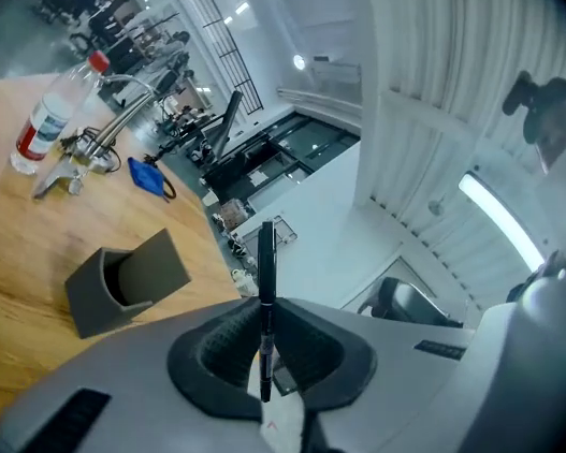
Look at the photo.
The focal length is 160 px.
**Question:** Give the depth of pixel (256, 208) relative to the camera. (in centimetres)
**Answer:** 378.0 centimetres.

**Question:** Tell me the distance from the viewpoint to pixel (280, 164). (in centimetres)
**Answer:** 422.0 centimetres.

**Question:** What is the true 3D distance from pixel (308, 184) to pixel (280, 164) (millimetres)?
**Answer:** 1341 millimetres.

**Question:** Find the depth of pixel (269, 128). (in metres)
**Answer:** 5.046 metres.

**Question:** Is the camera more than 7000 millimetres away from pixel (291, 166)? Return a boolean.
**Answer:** False

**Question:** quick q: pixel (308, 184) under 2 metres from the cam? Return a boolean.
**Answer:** False

